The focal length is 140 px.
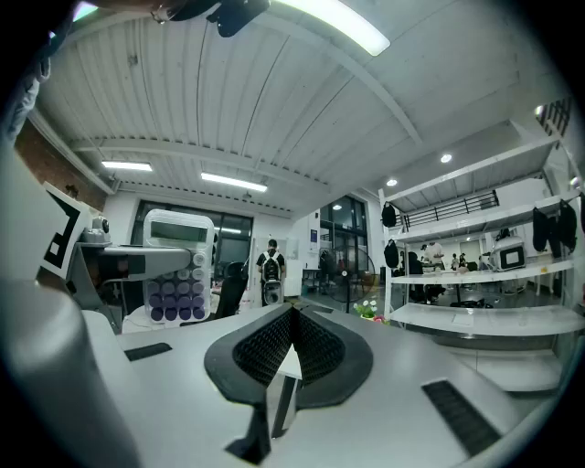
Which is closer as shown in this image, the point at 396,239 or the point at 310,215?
the point at 396,239

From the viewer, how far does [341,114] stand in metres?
1.31

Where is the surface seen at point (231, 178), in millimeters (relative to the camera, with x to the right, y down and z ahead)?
(-1060, -957, 2124)

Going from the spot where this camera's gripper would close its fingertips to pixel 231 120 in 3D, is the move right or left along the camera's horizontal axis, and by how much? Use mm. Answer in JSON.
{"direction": "left", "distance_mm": 798}

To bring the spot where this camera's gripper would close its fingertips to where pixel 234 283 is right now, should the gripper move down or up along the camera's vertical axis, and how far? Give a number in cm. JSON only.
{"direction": "down", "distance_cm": 40.4}

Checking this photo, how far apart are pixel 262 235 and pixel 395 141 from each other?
12.167 feet

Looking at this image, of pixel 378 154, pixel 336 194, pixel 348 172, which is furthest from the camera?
pixel 336 194

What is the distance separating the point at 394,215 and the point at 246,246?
371.7 centimetres

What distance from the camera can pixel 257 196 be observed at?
3.47 meters

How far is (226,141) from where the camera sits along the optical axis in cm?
171.5

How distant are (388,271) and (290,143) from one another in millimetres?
2072

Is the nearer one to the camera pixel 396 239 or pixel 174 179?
pixel 396 239

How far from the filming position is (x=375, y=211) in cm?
720.9

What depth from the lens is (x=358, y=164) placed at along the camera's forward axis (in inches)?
83.98

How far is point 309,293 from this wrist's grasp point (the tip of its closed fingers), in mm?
4307

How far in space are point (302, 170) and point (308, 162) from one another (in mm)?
255

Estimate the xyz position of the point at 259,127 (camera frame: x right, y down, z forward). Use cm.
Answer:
(-46.6, -143.4, 153.1)

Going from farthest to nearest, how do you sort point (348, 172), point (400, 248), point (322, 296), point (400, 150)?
point (400, 248) → point (322, 296) → point (348, 172) → point (400, 150)

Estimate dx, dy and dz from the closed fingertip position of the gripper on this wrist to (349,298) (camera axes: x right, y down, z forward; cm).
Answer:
(74.2, 79.0, 155.2)

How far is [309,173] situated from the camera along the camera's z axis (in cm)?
252.3

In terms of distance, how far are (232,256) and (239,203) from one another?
5.038ft

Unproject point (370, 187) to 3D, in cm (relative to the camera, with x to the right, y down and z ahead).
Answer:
(403.6, -249.0, 650.9)

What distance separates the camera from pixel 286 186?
3033mm

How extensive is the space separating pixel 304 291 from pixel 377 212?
257.20 inches

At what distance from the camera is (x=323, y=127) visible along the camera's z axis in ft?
4.99

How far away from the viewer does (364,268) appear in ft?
5.39

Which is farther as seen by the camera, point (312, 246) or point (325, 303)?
point (312, 246)
